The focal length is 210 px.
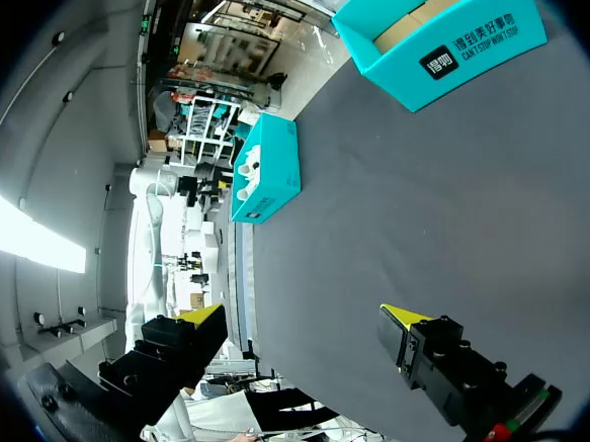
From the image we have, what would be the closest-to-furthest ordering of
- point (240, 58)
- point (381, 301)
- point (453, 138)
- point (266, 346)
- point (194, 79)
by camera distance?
point (453, 138) → point (381, 301) → point (266, 346) → point (194, 79) → point (240, 58)

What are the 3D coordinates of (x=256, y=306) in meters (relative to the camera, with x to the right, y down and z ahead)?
(-0.187, 0.410, 0.951)

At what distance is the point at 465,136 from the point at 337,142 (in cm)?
33.2

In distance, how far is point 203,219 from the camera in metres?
4.558

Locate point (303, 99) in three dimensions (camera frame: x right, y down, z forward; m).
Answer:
(0.091, -1.587, 2.454)

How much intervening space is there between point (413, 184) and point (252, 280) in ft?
2.897

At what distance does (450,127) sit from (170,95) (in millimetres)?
3627

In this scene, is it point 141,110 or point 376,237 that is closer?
point 376,237

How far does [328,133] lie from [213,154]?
4831 mm

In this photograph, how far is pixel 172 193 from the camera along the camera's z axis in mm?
697

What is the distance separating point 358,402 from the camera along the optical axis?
34.0cm

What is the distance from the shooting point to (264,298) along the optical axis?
2.836ft

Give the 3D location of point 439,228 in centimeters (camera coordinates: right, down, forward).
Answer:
(22.2, 0.9, 27.2)

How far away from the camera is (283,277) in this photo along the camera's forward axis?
2.356 ft

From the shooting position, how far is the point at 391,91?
0.278 m

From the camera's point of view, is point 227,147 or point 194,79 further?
point 227,147

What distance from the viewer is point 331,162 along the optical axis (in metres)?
0.534

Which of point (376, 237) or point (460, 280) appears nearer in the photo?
point (460, 280)

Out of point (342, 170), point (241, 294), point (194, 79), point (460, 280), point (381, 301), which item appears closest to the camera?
point (460, 280)

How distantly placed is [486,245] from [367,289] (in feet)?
0.807

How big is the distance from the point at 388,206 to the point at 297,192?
0.347m

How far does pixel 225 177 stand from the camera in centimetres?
371.8

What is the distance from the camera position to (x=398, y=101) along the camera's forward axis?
0.347m
